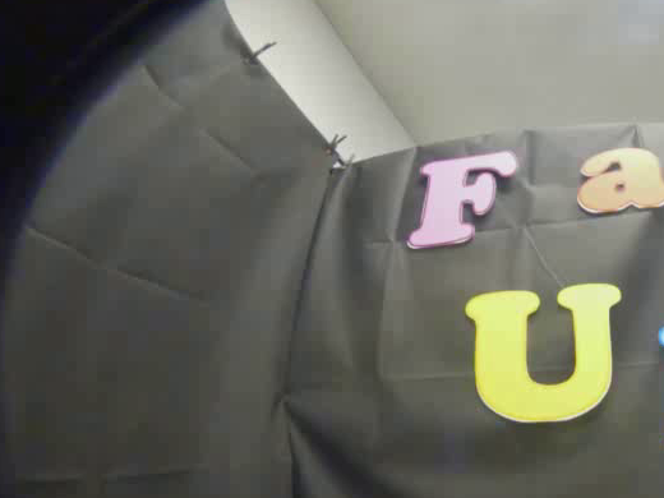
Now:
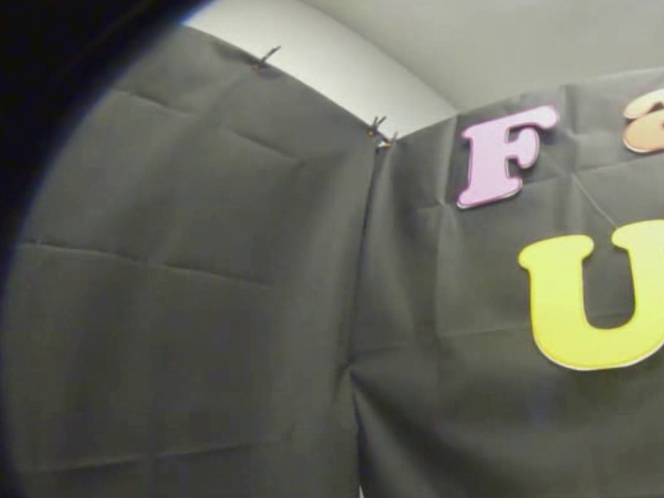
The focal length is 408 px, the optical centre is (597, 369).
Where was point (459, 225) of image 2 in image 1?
[407, 265]
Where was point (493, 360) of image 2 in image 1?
[434, 406]
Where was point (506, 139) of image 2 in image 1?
[463, 182]
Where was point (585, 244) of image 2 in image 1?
[531, 301]
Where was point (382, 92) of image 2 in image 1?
[343, 107]
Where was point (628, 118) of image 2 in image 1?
[585, 175]
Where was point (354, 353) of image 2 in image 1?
[291, 384]
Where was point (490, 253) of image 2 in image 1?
[436, 298]
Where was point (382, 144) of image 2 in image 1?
[337, 166]
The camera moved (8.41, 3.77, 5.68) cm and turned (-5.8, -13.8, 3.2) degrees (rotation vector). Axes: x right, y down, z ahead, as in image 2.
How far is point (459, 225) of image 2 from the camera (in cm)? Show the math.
Match in image 1: (407, 265)
Lens distortion: too large to triangulate
Depth ≈ 96.6 cm
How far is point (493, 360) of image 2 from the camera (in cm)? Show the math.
Match in image 1: (434, 406)
Lens distortion: too large to triangulate
Depth ≈ 89.5 cm
